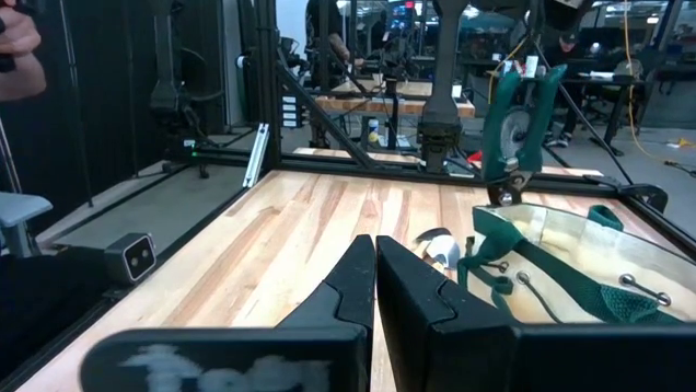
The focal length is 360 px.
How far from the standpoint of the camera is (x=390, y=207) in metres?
0.649

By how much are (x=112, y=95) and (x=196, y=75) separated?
2.087ft

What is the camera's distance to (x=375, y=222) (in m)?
0.594

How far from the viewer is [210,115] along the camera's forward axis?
11.368ft

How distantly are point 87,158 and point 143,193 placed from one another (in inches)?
17.17

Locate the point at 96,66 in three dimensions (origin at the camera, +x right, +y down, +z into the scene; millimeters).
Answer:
(-1752, -904, 2437)

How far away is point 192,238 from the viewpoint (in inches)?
21.08

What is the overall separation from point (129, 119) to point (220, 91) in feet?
2.729

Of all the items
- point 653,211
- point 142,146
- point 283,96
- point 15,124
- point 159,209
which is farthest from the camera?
point 142,146

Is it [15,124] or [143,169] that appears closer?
[15,124]

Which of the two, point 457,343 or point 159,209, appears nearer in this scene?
point 457,343

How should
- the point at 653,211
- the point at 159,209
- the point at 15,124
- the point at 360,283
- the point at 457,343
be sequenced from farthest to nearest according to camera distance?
the point at 159,209
the point at 15,124
the point at 653,211
the point at 360,283
the point at 457,343

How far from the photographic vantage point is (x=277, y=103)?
76.4 cm

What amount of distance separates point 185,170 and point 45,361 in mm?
3134

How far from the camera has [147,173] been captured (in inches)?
122.15

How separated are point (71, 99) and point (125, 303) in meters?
2.540

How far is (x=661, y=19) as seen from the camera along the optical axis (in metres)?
3.490

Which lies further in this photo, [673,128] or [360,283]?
[673,128]

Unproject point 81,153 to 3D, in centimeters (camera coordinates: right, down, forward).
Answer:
(-183.3, -28.9, 240.8)

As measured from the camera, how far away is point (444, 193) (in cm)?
71.4

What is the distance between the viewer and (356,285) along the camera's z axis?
7.3 centimetres

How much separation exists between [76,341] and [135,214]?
2.353 metres

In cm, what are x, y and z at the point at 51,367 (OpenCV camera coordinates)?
(-26.9, 15.6, 32.0)
